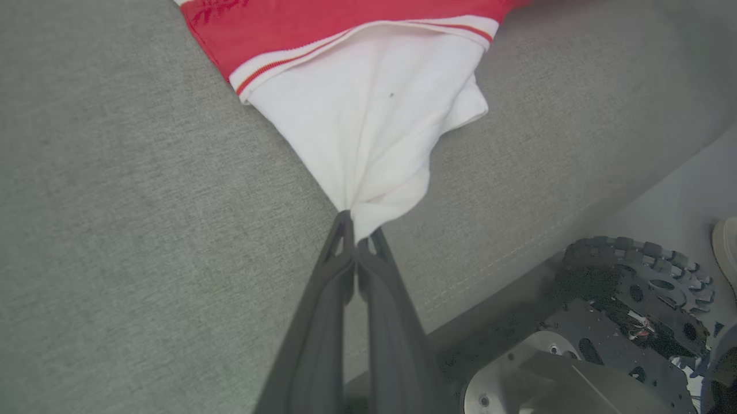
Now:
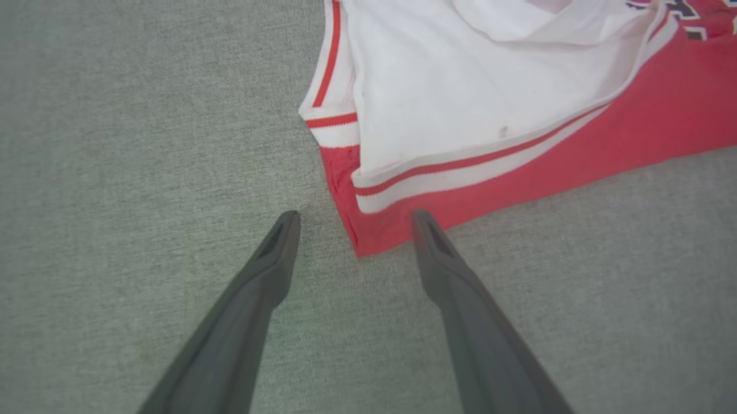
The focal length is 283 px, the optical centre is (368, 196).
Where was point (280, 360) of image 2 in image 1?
[181, 160]
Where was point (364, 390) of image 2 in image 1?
[248, 167]
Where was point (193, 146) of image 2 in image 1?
[94, 43]
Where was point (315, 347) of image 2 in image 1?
[206, 146]
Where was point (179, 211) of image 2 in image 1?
[89, 83]
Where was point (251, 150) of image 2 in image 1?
[139, 38]
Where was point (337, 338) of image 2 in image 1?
[222, 137]
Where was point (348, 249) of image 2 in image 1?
[219, 82]
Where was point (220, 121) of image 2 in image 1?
[113, 25]
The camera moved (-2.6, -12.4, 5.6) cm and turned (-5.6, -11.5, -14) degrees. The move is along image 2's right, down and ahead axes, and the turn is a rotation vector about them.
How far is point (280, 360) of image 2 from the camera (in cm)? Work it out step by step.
In image 1: (181, 160)
Lens distortion: small
Without the rotation = (181, 160) rotated by (5.6, 11.5, 14) degrees = (266, 102)
Disparity in y = 102 - 360 = -258 px
Pixels from centre = 102 - 196 = -94 px
Depth = (focal length · move down - pixels from centre · move ahead) / disparity = (283 · (-12.4) - (-94) · 5.6) / (-258) = (-3509.2 - (-526.4)) / (-258) = -2982.8 / (-258) = 11.6 cm
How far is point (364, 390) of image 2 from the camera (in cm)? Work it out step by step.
In image 1: (248, 167)
Lens distortion: small
Without the rotation = (248, 167) rotated by (5.6, 11.5, 14) degrees = (322, 121)
Disparity in y = 121 - 390 = -269 px
Pixels from centre = 121 - 196 = -75 px
Depth = (focal length · move down - pixels from centre · move ahead) / disparity = (283 · (-12.4) - (-75) · 5.6) / (-269) = (-3509.2 - (-420)) / (-269) = -3089.2 / (-269) = 11.5 cm
